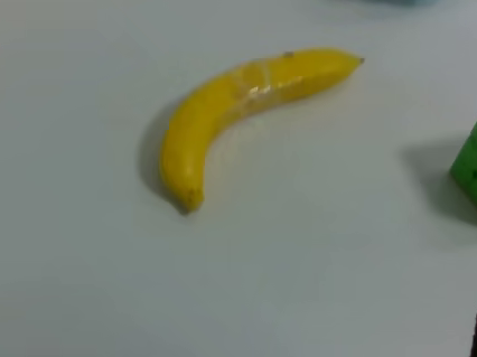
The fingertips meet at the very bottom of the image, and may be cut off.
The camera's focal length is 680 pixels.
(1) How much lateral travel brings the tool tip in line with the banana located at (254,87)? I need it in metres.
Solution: right by 0.060 m
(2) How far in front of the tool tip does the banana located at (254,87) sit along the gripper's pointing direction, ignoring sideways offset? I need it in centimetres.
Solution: 37.3 cm
